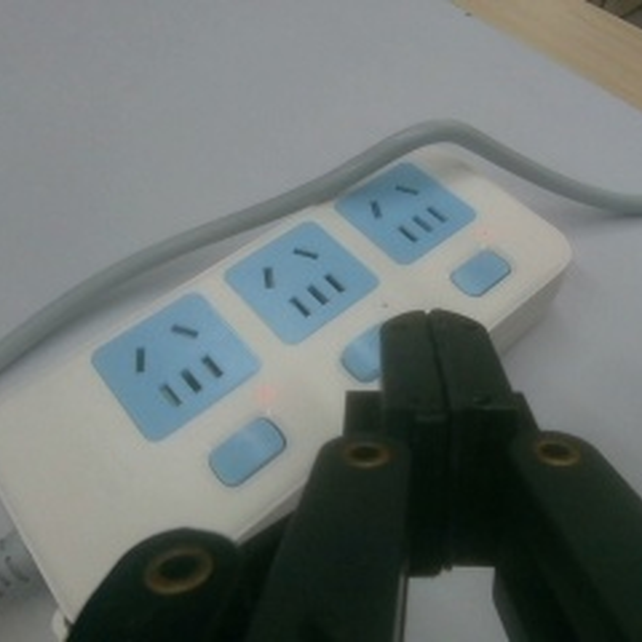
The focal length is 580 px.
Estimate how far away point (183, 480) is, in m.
0.14
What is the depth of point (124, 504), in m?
0.13
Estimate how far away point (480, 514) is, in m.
0.08
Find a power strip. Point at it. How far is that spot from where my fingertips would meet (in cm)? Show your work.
Where the fingertips would meet: at (422, 354), depth ≈ 11.2 cm
Power strip: at (311, 284), depth ≈ 16.9 cm
Ahead = object depth − fingertip depth = 16.9 − 11.2 = 5.7 cm
Right of the fingertips ≈ -2.8 cm
Down from the fingertips ≈ -1.7 cm
Straight-line distance = √(ahead² + right² + down²) = √(5.7² + (-2.8)² + (-1.7)²) = 6.6 cm
